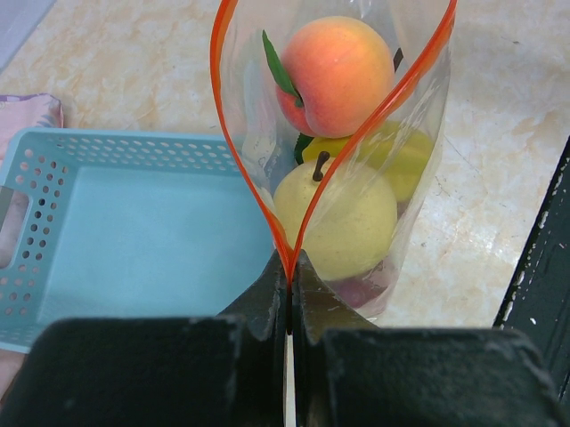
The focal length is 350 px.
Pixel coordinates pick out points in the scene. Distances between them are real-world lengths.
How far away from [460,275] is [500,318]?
0.051m

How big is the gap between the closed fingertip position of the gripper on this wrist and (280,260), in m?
0.021

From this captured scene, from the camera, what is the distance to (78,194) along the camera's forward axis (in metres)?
0.418

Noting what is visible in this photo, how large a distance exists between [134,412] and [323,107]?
0.615 feet

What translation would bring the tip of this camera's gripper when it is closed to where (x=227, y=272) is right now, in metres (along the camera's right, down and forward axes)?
(-0.066, 0.043, 0.218)

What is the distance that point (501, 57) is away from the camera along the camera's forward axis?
391 mm

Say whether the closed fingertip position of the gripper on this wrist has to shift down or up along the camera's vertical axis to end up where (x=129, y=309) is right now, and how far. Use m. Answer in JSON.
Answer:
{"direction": "down", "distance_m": 0.083}

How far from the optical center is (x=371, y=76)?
191mm

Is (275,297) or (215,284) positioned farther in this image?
(215,284)

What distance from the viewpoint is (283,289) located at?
0.101m

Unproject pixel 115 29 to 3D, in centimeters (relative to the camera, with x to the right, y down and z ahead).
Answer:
(-24.7, -26.1, 48.7)

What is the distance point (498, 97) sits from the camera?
0.379 metres

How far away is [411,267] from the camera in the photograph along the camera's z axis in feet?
1.133

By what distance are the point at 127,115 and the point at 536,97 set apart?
1.577 feet

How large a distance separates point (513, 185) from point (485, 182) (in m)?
0.026

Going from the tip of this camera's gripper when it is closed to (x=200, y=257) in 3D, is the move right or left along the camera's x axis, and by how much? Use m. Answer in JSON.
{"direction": "left", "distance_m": 0.097}

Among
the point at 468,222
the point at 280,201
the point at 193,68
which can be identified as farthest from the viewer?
the point at 193,68

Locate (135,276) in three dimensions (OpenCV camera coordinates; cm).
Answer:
(-16.9, 6.8, 38.1)

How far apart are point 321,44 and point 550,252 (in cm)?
29.9

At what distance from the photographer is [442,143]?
14.68 inches

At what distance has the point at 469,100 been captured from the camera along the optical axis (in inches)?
15.07

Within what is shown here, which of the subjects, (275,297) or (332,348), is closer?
(332,348)

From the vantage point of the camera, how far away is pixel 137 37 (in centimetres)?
47.7

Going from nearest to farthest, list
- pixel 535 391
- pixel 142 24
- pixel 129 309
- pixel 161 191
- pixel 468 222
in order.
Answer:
pixel 535 391, pixel 468 222, pixel 129 309, pixel 161 191, pixel 142 24

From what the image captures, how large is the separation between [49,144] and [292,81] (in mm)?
312

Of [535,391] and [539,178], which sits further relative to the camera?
[539,178]

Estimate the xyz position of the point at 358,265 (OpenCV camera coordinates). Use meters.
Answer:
(0.036, 0.027, 0.181)
